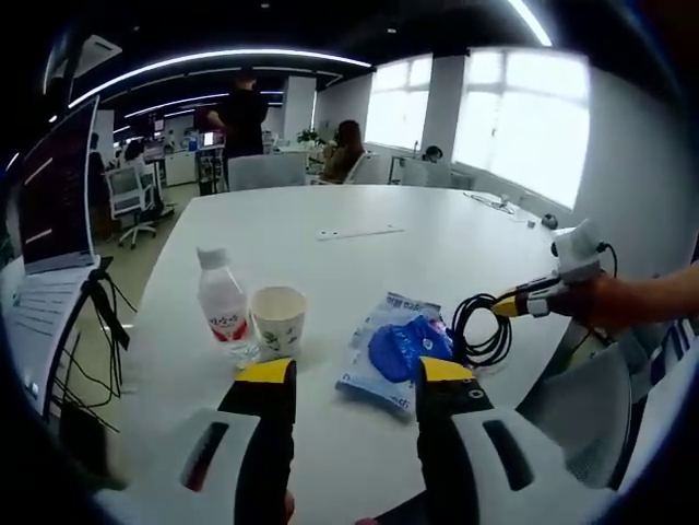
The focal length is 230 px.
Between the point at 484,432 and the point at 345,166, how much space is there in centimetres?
203.6

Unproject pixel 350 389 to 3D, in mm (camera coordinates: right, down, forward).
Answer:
(-7, 156, 247)

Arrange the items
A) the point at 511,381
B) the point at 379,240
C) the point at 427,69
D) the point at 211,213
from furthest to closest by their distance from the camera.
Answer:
1. the point at 427,69
2. the point at 211,213
3. the point at 379,240
4. the point at 511,381

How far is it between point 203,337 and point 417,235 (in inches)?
25.13

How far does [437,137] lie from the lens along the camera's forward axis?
276.9cm

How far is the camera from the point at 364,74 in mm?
3965

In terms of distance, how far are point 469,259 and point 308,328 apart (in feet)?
1.626

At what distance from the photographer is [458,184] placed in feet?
7.828

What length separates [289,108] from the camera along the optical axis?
495.5cm

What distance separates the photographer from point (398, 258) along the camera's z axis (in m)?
0.571

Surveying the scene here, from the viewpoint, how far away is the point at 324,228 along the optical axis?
0.683m

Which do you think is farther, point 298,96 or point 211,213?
point 298,96

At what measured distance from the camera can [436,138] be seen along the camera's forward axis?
278.3cm

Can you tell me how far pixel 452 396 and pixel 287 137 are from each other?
644.1 cm

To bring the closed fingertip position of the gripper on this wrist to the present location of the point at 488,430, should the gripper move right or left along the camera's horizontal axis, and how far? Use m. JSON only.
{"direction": "right", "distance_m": 0.043}

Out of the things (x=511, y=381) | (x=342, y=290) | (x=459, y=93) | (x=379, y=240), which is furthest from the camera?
(x=459, y=93)

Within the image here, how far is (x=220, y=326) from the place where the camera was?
21.0cm

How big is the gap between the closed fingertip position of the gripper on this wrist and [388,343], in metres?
0.212

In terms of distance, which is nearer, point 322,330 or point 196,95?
point 322,330

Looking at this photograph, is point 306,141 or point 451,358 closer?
point 451,358

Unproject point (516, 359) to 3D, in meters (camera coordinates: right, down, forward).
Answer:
(0.284, 0.176, 0.309)

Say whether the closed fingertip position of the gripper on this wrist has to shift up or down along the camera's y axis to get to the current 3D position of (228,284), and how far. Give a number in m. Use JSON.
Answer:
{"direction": "up", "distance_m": 0.025}

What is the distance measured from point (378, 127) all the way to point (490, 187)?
2715 millimetres

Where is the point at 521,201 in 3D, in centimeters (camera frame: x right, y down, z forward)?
(129.9, -45.7, 142.9)

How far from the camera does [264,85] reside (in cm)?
476.8

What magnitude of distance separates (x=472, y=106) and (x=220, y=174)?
4.135 metres

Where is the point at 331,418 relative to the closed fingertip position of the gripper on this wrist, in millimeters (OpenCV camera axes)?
(-27, 136, 100)
